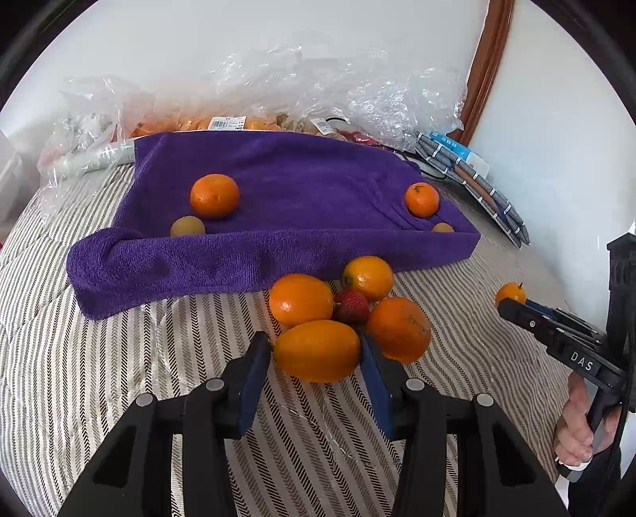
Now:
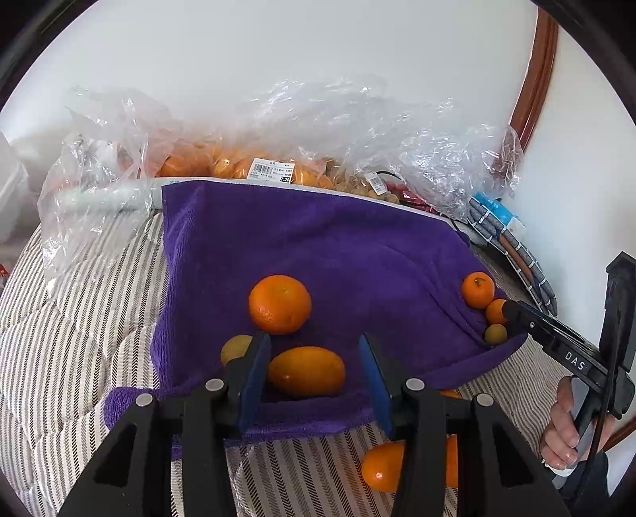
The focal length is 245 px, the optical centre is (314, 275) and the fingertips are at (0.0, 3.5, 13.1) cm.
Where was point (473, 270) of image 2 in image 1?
[414, 182]
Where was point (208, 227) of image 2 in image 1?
[169, 161]
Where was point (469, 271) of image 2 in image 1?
[411, 184]
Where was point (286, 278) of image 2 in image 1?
[220, 175]
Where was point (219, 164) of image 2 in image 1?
[183, 125]
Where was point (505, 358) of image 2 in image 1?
[458, 259]
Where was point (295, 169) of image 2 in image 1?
[246, 120]
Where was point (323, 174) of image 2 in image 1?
[273, 123]
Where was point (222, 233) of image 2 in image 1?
[179, 163]
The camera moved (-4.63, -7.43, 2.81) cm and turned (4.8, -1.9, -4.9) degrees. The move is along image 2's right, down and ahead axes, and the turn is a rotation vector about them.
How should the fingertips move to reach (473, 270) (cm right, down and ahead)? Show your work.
In image 1: (414, 182)
Lens distortion: too large to triangulate
Depth by eye ≈ 26.8 cm
Right of the camera ≈ 20.6 cm
Down from the camera ≈ -0.7 cm
Offset = (right, down, depth) - fingertips = (20.6, -0.7, 26.8) - (0.0, 3.5, 13.1) = (20.6, -4.2, 13.7) cm
Would the fingertips close on that exact spot? no
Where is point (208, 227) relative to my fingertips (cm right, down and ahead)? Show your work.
In image 1: (169, 161)
Lens distortion: too large to triangulate
Depth by eye ≈ 17.8 cm
Right of the camera ≈ -8.3 cm
Down from the camera ≈ -3.8 cm
Offset = (right, down, depth) - fingertips = (-8.3, -3.8, 17.8) - (0.0, 3.5, 13.1) = (-8.3, -7.3, 4.7) cm
Would the fingertips close on that exact spot? no
